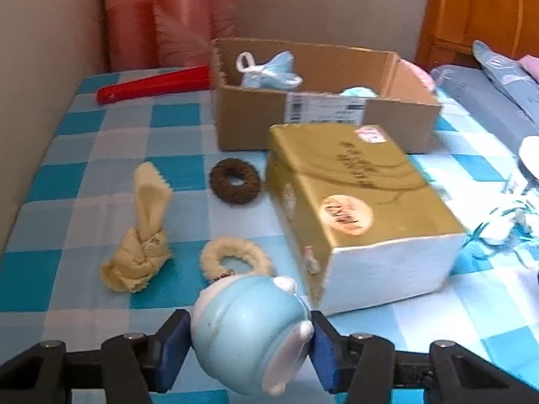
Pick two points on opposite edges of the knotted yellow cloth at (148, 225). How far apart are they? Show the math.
Actual size ≈ 7.4 cm
Edge pixels: (125, 291), (164, 180)
Apparent size = sqrt((164 - 125)^2 + (291 - 180)^2) = 118 px
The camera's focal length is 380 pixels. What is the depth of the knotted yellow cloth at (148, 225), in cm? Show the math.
Depth = focal length * actual size / apparent size = 380 * 7.4 / 118 = 23.8 cm
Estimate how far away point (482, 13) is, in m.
0.923
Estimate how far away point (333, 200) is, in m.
0.212
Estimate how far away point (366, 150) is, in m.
0.255
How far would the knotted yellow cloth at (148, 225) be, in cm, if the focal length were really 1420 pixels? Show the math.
Depth = focal length * actual size / apparent size = 1420 * 7.4 / 118 = 89.1 cm
